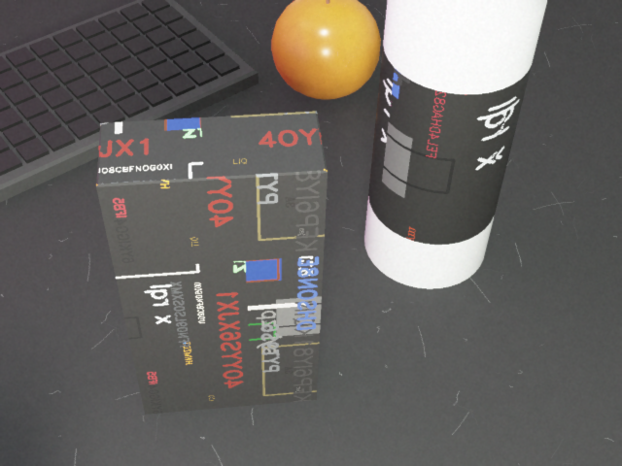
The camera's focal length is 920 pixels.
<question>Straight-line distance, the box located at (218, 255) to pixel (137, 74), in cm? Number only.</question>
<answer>29.6</answer>
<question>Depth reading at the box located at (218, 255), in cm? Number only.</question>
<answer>40.5</answer>
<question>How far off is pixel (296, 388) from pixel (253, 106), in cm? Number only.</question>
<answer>24.9</answer>
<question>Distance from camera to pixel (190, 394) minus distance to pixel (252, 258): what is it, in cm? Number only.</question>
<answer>7.6</answer>
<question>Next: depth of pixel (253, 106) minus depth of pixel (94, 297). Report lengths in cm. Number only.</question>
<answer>11.9</answer>
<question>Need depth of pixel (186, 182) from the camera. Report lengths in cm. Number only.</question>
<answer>36.9</answer>
